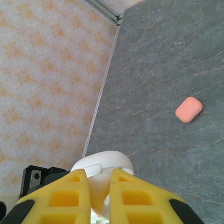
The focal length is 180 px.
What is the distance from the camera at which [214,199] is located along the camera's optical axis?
36.9 centimetres

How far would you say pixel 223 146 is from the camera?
0.38m

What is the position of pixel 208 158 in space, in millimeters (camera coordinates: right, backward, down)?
(203, -394, 96)

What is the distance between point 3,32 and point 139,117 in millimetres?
513

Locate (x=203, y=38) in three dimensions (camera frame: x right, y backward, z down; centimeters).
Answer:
(23.2, -47.5, -18.6)

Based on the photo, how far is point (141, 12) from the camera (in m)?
0.69

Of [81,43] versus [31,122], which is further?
[81,43]

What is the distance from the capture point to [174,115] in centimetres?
47.6

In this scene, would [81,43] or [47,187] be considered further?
[81,43]

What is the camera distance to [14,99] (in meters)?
0.60

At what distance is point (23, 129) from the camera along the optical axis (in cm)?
63.3

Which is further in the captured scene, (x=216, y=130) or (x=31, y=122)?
(x=31, y=122)

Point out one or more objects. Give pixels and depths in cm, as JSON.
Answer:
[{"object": "coral-pink case", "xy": [188, 110], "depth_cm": 43.2}]

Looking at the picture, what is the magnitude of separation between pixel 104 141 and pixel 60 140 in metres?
0.20

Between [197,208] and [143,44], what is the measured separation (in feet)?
1.64

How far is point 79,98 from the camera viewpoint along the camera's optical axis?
77.1 centimetres

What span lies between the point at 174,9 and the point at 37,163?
708mm

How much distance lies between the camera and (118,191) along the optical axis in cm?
6.9
